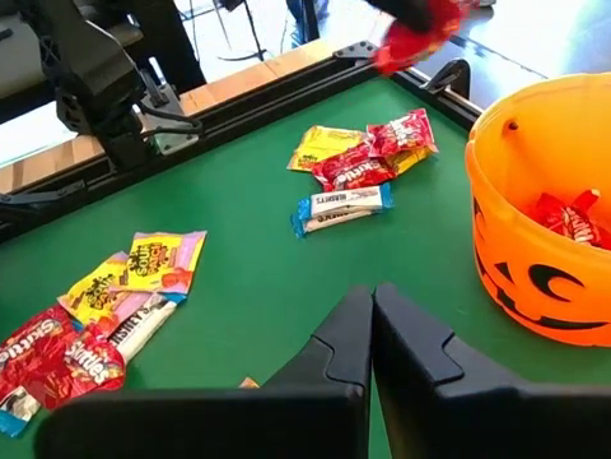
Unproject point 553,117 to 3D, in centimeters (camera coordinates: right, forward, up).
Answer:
(19.1, 30.3, 8.6)

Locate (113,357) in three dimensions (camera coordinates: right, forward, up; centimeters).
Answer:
(-16.2, 35.9, -10.8)

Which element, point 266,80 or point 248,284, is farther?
point 266,80

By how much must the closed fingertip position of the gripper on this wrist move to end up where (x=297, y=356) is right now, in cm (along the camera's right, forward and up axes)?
(-2.0, -4.2, -0.2)

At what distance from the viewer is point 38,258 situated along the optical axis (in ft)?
1.598

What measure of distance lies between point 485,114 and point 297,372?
0.881 feet

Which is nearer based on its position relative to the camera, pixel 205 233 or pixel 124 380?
pixel 124 380

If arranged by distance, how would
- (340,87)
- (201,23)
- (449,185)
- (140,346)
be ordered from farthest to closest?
(201,23) > (340,87) > (449,185) > (140,346)

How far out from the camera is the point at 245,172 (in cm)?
51.3

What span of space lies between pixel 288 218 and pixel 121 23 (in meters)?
0.578

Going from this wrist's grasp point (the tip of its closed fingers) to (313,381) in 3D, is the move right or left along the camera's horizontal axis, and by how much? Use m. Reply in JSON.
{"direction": "left", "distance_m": 0.017}

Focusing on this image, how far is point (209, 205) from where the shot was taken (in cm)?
48.6

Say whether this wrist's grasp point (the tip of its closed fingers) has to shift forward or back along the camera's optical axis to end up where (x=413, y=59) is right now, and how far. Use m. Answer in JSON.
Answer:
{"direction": "forward", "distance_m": 0.143}

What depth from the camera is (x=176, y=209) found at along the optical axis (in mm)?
493

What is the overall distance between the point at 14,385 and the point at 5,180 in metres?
0.363

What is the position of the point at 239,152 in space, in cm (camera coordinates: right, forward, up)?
(-8.4, 54.4, 10.0)

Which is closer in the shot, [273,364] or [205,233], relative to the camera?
[273,364]

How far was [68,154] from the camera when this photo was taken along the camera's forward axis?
2.023ft

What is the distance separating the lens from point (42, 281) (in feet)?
1.508

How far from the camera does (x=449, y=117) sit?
0.498 meters

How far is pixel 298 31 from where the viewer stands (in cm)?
257.0

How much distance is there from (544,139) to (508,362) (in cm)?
17.7

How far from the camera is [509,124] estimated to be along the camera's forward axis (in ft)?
0.977

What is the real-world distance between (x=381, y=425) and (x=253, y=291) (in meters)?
0.165

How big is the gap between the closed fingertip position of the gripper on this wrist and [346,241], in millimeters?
300

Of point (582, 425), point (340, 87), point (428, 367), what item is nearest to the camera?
point (582, 425)

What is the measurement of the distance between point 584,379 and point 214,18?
3260mm
